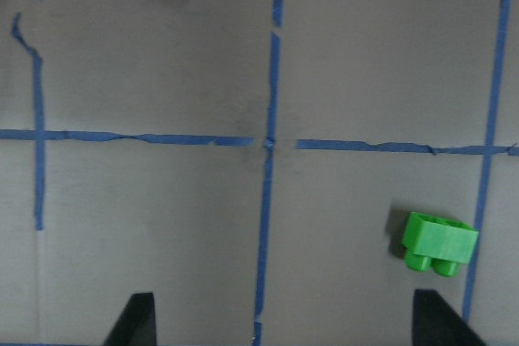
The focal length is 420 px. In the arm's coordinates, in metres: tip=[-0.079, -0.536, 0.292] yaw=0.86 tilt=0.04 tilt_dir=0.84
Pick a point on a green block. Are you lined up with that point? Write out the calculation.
Green block: at (440, 243)
Spot straight below the gripper: (252, 177)
Gap right in the image ≈ 0.194 m
Gap up in the image ≈ -0.071 m
Image right, in the arm's axes = (cos(yaw), sin(yaw)) = (cos(0.86), sin(0.86)) = (0.652, 0.758)
Image up, in the arm's axes = (-sin(yaw), cos(yaw)) = (-0.758, 0.652)
Move = gap right * image right + gap up * image up = 0.194 * (0.652, 0.758) + (-0.071) * (-0.758, 0.652) = (0.180, 0.101) m
Target = tip + move = (-0.079, -0.536) + (0.180, 0.101) = (0.101, -0.435) m
Length of the move = sqrt(0.180^2 + 0.101^2) = 0.206 m
Lined up (within 0.02 m)? 0.206 >= 0.02, so no
